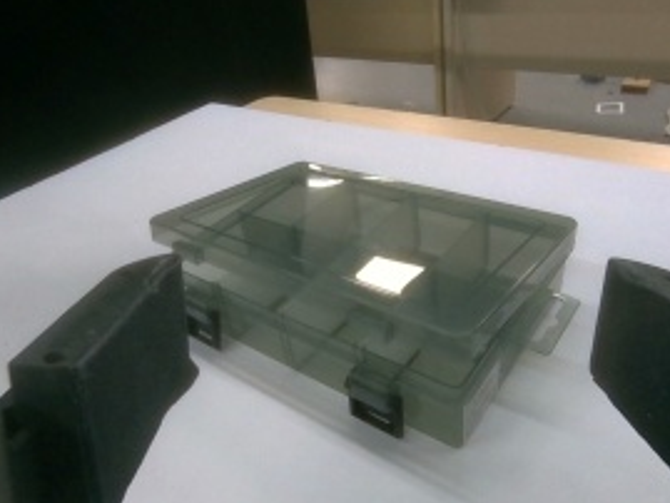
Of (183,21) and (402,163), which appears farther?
(183,21)

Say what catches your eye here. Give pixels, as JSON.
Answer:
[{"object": "box", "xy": [374, 282]}]

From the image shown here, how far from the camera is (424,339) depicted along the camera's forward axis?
0.718 ft

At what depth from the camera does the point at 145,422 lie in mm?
78

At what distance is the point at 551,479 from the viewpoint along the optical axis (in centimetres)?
21.6

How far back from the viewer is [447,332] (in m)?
0.214

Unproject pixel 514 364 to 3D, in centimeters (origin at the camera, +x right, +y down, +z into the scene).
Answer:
(8.7, 5.5, 26.2)

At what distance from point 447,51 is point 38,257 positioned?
1570mm

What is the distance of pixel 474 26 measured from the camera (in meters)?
1.668

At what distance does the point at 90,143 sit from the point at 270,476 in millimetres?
927

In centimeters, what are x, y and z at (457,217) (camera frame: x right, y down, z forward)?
(7.4, -2.0, 32.6)

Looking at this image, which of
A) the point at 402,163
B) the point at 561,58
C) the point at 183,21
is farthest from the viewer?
the point at 561,58

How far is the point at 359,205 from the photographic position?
1.215 feet

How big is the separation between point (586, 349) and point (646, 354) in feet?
0.673

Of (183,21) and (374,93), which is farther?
(374,93)

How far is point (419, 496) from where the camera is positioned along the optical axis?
218mm

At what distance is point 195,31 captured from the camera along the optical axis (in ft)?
3.692

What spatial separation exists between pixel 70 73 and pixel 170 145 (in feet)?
1.614
